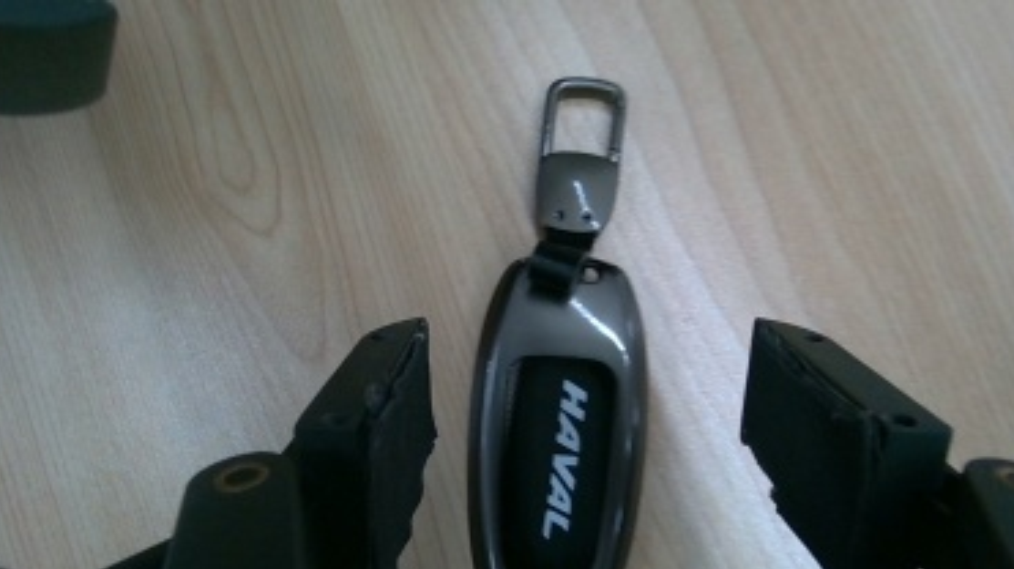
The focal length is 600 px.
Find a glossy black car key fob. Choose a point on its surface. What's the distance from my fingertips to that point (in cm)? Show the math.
Where the fingertips would meet: pixel (584, 362), depth ≈ 11.2 cm
Glossy black car key fob: pixel (561, 376), depth ≈ 13.9 cm
Forward = object depth − fingertip depth = 13.9 − 11.2 = 2.7 cm
Right of the fingertips ≈ -0.3 cm
Down from the fingertips ≈ 0.5 cm
Total distance = √(forward² + right² + down²) = √(2.7² + (-0.3)² + 0.5²) = 2.8 cm
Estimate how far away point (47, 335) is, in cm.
15.8
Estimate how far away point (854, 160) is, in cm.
15.6
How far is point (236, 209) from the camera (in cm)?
15.9
